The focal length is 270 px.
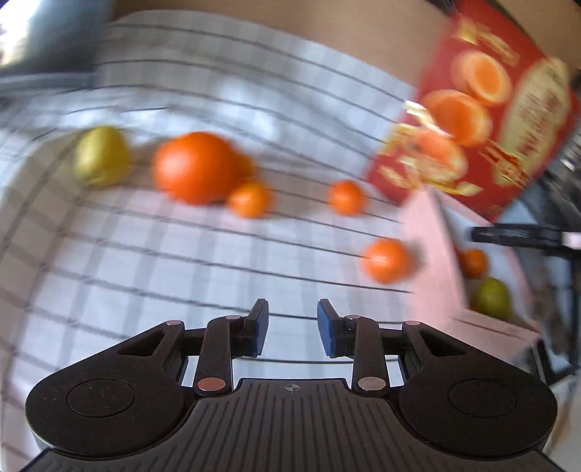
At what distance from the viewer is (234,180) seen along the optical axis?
243 millimetres

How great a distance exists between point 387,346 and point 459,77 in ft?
1.134

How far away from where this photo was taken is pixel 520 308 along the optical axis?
0.931 ft

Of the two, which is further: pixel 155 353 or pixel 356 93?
pixel 356 93

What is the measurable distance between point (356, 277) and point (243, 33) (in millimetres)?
340

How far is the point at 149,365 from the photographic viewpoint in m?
0.063

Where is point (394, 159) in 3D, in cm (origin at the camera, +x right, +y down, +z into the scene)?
(15.1, -11.7, 36.7)

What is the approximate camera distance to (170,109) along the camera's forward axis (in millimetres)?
280

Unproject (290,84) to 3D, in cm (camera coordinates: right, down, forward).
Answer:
(0.0, -21.7, 33.7)

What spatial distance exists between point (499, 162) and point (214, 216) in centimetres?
39.0

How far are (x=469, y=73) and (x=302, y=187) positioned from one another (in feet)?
0.905

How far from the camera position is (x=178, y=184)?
221 millimetres

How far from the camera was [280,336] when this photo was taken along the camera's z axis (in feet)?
0.676

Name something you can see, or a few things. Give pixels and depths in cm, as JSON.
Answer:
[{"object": "yellow-green fruit", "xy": [101, 155], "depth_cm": 19.9}, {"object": "white box", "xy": [432, 254], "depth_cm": 27.2}, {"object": "checked cloth", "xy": [181, 272], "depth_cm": 21.1}, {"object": "orange fruit", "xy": [474, 262], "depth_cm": 32.6}]

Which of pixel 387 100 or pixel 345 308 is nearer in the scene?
pixel 345 308

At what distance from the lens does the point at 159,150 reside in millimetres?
281

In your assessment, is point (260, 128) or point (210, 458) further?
point (260, 128)

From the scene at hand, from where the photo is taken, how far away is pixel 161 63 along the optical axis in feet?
0.854
